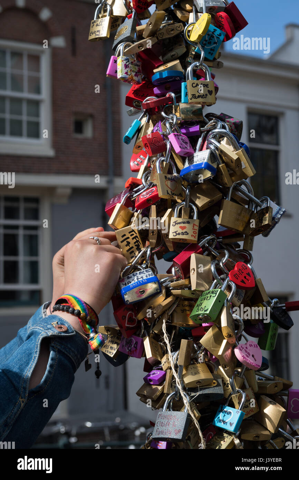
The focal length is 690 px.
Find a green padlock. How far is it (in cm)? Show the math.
Location: (210, 304)
Edge pixels: (195, 323), (228, 277)
Size in the image = sqrt((228 - 195)^2 + (323 - 277)^2) = 57 px
Actual size ≈ 7.2 cm
Depth = focal length * actual size / size in the image = 690 * 7.2 / 57 = 87.2 cm
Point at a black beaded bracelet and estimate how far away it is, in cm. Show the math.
Location: (74, 313)
Edge pixels: (54, 305), (95, 322)
Size in the image = sqrt((95 - 54)^2 + (322 - 305)^2) = 44 px
Actual size ≈ 6.1 cm
Depth = focal length * actual size / size in the image = 690 * 6.1 / 44 = 95.7 cm
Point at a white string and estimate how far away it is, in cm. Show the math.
Location: (179, 385)
Edge pixels: (163, 319), (202, 448)
Size in the image = sqrt((202 - 163)^2 + (448 - 319)^2) = 135 px
Actual size ≈ 17.3 cm
Depth = focal length * actual size / size in the image = 690 * 17.3 / 135 = 88.4 cm
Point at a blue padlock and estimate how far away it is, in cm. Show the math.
Location: (230, 415)
Edge pixels: (222, 428), (243, 391)
Size in the image = sqrt((243 - 222)^2 + (428 - 391)^2) = 43 px
Actual size ≈ 5.4 cm
Depth = focal length * actual size / size in the image = 690 * 5.4 / 43 = 86.7 cm
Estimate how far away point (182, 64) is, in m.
1.046
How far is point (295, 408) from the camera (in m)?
0.978
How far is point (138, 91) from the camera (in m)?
1.085
